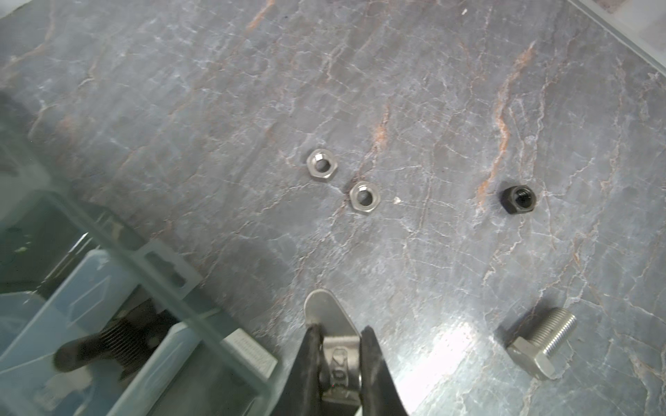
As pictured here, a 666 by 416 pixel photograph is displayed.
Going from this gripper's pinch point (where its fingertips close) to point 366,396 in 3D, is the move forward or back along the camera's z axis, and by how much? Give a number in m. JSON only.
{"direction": "back", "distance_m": 0.031}

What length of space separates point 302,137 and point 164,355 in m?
0.17

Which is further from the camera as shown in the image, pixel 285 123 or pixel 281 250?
pixel 285 123

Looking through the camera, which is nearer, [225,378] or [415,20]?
[225,378]

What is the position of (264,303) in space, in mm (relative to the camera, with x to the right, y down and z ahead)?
(-59, 71, 180)

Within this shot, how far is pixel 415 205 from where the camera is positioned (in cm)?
19.7

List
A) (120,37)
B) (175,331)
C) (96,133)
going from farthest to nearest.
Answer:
1. (120,37)
2. (96,133)
3. (175,331)

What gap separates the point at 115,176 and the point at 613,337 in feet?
1.38

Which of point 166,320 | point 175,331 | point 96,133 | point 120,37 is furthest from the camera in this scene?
point 120,37

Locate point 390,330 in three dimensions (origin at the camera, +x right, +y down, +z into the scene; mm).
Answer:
(38, 90, 178)

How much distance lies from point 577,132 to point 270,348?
1.040ft

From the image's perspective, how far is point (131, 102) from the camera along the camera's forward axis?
0.21 metres

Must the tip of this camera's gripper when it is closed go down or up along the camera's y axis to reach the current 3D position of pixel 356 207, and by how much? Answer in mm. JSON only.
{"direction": "up", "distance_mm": 49}

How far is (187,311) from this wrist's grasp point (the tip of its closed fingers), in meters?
0.10

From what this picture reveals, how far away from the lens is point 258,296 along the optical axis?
18.1cm

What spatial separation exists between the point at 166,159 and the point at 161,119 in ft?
0.12

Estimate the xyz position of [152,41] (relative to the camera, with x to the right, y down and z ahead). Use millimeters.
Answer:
(-186, -151, 228)

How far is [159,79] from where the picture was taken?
22.0 cm

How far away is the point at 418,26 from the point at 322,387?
28.8 centimetres

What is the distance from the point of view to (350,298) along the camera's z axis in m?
0.18

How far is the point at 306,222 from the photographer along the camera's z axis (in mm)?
194

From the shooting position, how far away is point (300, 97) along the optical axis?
8.55 inches

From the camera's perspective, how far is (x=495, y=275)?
18.6 cm

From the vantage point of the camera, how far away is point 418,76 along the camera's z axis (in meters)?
0.22

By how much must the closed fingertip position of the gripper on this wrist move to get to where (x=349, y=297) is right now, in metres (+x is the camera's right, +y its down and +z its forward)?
(0.008, 0.017, 0.088)

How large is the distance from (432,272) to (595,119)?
207 mm

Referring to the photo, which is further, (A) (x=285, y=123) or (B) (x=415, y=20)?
(B) (x=415, y=20)
